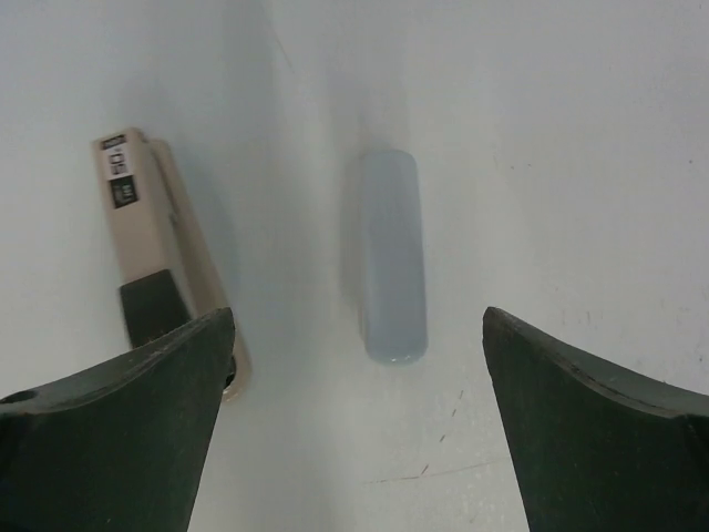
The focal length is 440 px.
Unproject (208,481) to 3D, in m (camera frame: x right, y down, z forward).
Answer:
(-0.085, 0.120, 0.242)

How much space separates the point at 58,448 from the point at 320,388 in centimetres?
18.4

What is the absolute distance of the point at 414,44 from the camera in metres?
0.252

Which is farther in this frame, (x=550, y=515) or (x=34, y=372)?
(x=34, y=372)

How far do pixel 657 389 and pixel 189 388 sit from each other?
105 millimetres

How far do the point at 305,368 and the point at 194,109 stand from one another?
0.164m

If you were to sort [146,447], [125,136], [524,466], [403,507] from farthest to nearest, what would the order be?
[403,507] → [125,136] → [524,466] → [146,447]

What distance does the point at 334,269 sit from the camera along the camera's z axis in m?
0.246

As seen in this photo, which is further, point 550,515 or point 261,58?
point 261,58

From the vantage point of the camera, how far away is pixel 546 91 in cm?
24.8

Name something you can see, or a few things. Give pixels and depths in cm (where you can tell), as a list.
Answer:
- stapler [150,238]: 20.1 cm
- short pale grey strip [392,257]

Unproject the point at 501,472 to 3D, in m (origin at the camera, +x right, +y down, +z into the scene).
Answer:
(0.078, 0.112, 0.238)

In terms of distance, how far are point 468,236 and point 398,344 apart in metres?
0.080

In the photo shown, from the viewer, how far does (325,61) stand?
0.252 m

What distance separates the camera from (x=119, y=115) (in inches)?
10.02

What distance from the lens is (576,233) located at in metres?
0.245

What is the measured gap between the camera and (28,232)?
25.3 centimetres

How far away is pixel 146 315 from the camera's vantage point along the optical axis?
0.626ft
